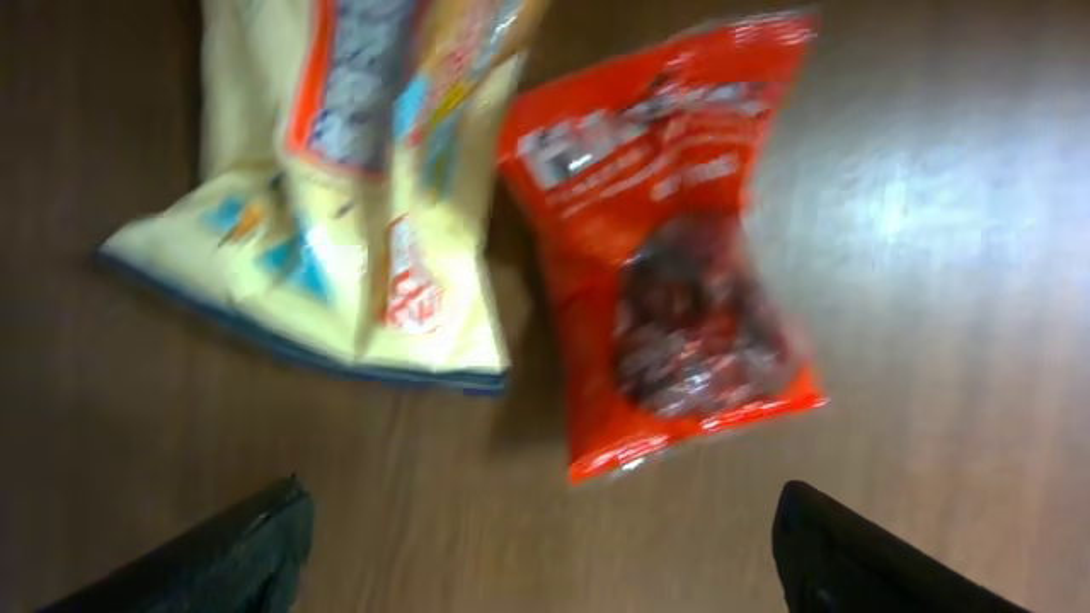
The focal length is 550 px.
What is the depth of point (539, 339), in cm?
22.5
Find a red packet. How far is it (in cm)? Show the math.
Location: (671, 256)
Edge pixels: (648, 50), (733, 427)
Size in the image = √((733 - 648)² + (427 - 50)²) = 386 px
Actual size ≈ 13.2 cm
Distance from the camera = focal length · actual size / size in the image = 550 · 13.2 / 386 = 18.8 cm
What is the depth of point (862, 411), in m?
0.24
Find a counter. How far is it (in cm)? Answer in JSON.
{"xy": [954, 205], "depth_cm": 23.7}
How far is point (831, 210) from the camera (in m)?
0.23
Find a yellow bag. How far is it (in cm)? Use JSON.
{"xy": [341, 189], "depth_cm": 17.5}
